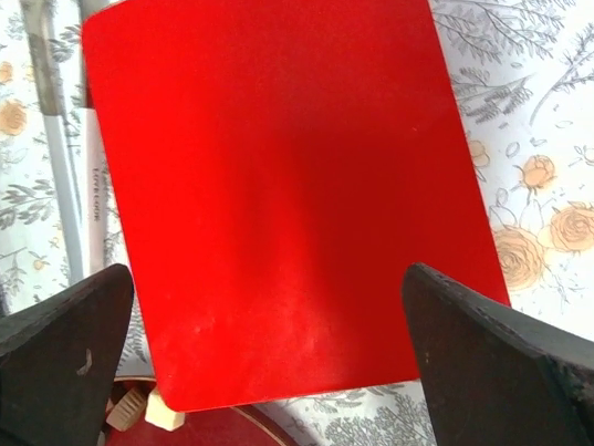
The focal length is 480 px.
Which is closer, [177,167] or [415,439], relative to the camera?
[177,167]

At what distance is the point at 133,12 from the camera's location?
0.271 m

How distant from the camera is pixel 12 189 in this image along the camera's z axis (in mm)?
387

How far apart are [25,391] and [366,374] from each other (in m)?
0.193

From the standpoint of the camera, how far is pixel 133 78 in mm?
275

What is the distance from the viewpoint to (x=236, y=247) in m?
0.265

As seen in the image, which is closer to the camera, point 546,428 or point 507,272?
point 546,428

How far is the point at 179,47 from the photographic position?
26.6 centimetres

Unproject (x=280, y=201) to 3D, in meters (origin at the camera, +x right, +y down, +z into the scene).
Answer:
(-0.009, -0.011, 0.257)

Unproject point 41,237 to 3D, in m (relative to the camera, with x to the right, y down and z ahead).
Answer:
(-0.212, 0.012, 0.384)

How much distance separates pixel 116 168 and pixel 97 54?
0.070 m

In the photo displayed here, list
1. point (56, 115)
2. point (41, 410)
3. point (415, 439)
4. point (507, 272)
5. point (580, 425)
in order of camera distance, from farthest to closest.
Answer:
point (56, 115) → point (415, 439) → point (507, 272) → point (41, 410) → point (580, 425)

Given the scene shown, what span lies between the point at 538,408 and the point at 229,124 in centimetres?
21.6

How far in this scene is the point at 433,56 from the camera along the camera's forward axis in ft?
0.770

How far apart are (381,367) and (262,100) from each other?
15.3 cm

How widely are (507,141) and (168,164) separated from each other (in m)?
0.204

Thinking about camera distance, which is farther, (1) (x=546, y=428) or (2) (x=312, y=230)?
(2) (x=312, y=230)

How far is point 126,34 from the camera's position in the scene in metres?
0.274

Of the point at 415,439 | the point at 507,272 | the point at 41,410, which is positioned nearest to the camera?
the point at 41,410

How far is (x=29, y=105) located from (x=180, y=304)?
0.761 feet

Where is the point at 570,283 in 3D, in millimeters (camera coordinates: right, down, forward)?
(163, 36, 295)

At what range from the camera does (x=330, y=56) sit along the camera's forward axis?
9.69 inches

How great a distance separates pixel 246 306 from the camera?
0.265m
